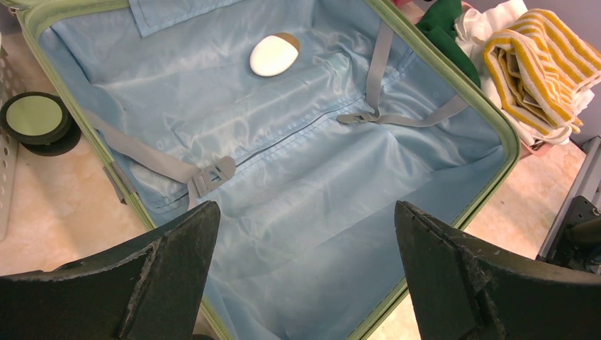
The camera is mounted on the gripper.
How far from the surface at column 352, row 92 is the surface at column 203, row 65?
I get 23.2cm.
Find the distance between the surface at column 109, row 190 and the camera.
About 33.5cm from the camera.
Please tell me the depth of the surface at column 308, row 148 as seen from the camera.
Looks like 42.9cm.
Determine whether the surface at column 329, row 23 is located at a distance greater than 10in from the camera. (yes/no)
Yes
